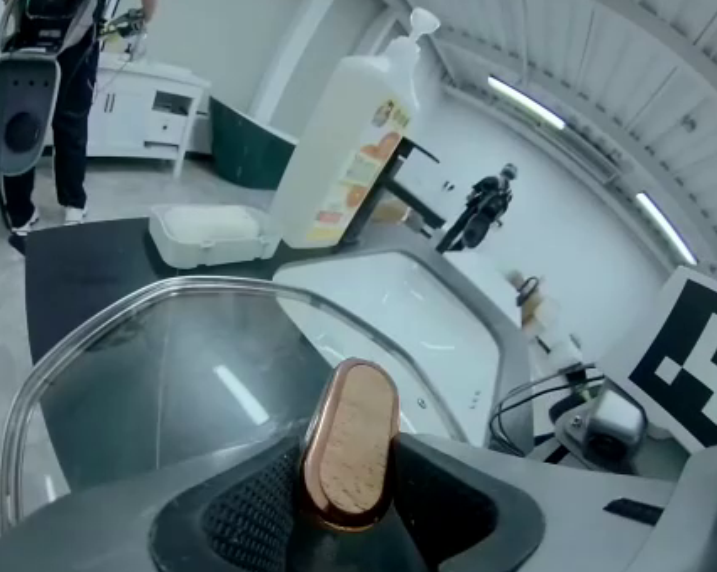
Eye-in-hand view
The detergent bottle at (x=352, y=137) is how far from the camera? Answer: Looking through the camera, the detergent bottle at (x=352, y=137) is about 24.4 cm away.
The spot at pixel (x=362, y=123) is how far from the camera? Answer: Looking through the camera, the spot at pixel (x=362, y=123) is about 23.7 cm away.
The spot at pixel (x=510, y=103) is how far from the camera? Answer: Looking through the camera, the spot at pixel (x=510, y=103) is about 355.8 cm away.
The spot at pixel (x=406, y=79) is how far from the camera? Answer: Looking through the camera, the spot at pixel (x=406, y=79) is about 23.7 cm away.
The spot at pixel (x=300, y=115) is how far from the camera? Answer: Looking through the camera, the spot at pixel (x=300, y=115) is about 289.4 cm away.
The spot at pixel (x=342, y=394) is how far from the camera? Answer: Looking through the camera, the spot at pixel (x=342, y=394) is about 11.0 cm away.
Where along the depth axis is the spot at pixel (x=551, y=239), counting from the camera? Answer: Measured from the camera, the spot at pixel (x=551, y=239) is 353.3 cm away.
